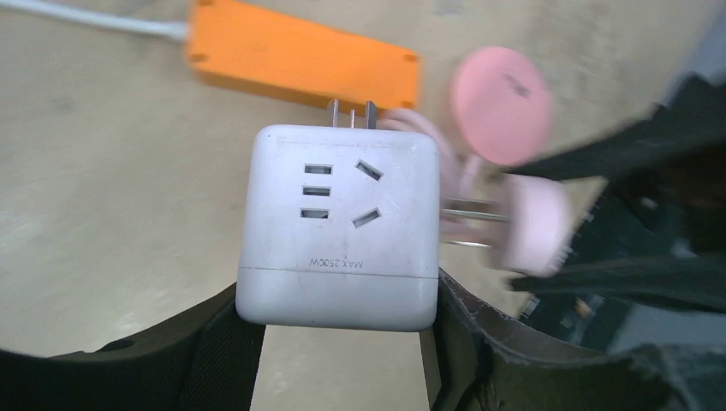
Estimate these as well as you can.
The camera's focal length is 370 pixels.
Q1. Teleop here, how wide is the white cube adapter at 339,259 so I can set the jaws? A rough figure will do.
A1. That'd be about 5 centimeters.

